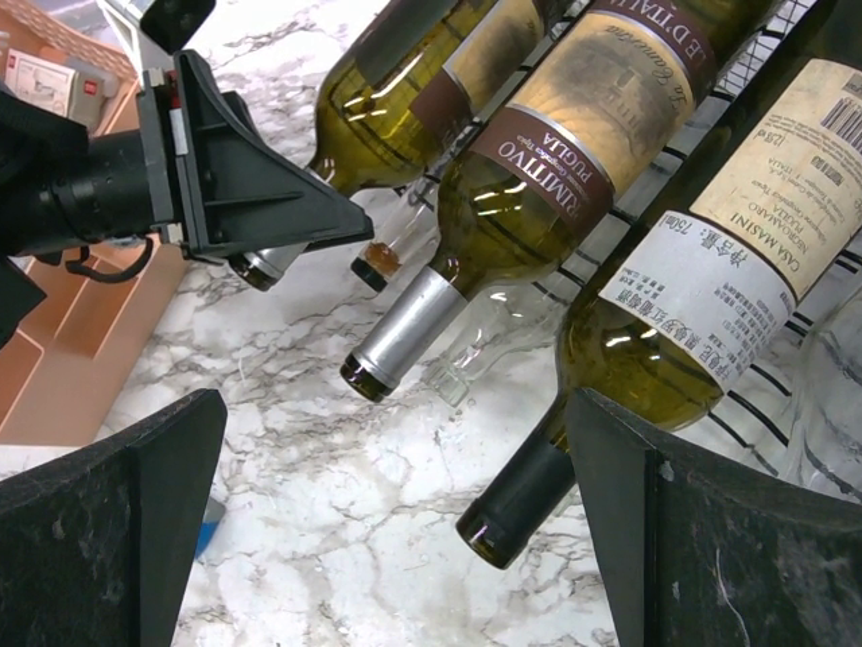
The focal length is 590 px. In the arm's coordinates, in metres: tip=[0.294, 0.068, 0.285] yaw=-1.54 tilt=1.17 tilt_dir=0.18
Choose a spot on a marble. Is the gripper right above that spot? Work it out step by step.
Marble: pixel (336, 565)
Where the gripper would land: (539, 457)
Error right in the picture ≈ -0.152 m
Error up in the picture ≈ -0.075 m
Picture right, in the arm's axes = (cos(yaw), sin(yaw)) = (cos(-1.54), sin(-1.54)) = (0.031, -1.000)
Picture up, in the arm's axes = (-sin(yaw), cos(yaw)) = (1.000, 0.031)
Move = error right * picture right + error up * picture up = -0.152 * (0.031, -1.000) + (-0.075) * (1.000, 0.031) = (-0.080, 0.150) m
Goal = tip + move = (0.294, 0.068) + (-0.080, 0.150) = (0.214, 0.218) m
Distance to move = sqrt((-0.080)^2 + 0.150^2) = 0.170 m
Lined up (within 0.02 m)? 0.170 >= 0.02, so no
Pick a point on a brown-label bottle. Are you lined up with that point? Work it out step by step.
Brown-label bottle: pixel (578, 134)
Where the gripper would land: (539, 457)
Error right in the picture ≈ 0.048 m
Error up in the picture ≈ 0.126 m
Picture right, in the arm's axes = (cos(yaw), sin(yaw)) = (cos(-1.54), sin(-1.54)) = (0.031, -1.000)
Picture up, in the arm's axes = (-sin(yaw), cos(yaw)) = (1.000, 0.031)
Move = error right * picture right + error up * picture up = 0.048 * (0.031, -1.000) + 0.126 * (1.000, 0.031) = (0.127, -0.044) m
Goal = tip + move = (0.294, 0.068) + (0.127, -0.044) = (0.421, 0.024) m
Distance to move = sqrt(0.127^2 + (-0.044)^2) = 0.134 m
Lined up (within 0.02 m)? 0.134 >= 0.02, so no
